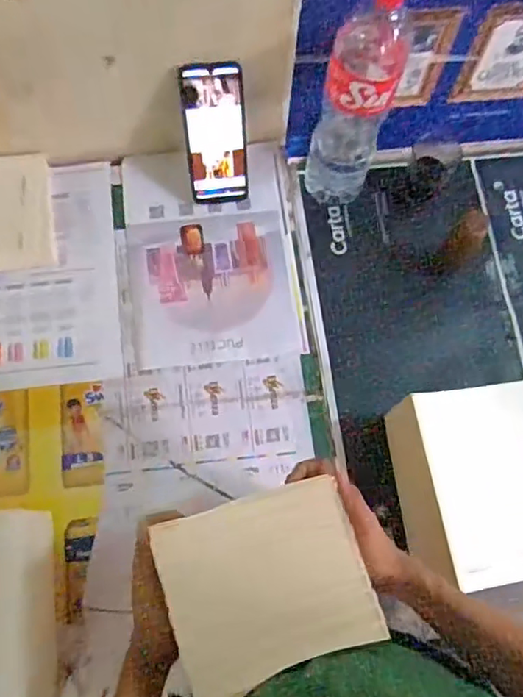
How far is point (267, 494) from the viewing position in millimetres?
476

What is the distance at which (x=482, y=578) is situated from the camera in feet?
1.969

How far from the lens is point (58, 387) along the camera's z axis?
0.744 meters

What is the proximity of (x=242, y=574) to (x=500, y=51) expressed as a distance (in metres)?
0.746

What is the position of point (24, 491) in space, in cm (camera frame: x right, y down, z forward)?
(-28.9, 17.6, 68.6)

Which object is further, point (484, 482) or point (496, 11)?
point (496, 11)

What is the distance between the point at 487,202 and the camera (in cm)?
92.3

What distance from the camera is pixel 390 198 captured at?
2.901ft

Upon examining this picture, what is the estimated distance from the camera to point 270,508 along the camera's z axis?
47.3cm

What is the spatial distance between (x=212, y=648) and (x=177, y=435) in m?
0.322

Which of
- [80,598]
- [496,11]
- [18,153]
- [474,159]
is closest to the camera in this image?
[80,598]

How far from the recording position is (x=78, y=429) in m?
0.724

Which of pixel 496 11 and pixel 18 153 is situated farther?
pixel 18 153

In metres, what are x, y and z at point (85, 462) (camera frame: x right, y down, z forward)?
(-0.221, 0.144, 0.709)

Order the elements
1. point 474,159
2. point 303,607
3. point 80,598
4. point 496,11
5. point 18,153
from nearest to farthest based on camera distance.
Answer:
1. point 303,607
2. point 80,598
3. point 496,11
4. point 18,153
5. point 474,159

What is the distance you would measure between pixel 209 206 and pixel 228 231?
0.051 meters

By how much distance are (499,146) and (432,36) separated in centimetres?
26.2

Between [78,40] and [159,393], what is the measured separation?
0.432 meters

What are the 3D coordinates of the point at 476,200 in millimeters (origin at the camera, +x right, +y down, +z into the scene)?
(335, -229, 912)

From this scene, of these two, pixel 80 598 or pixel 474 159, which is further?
pixel 474 159

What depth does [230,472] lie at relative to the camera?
70.6 cm

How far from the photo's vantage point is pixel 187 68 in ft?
2.420

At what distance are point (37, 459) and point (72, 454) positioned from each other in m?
0.043
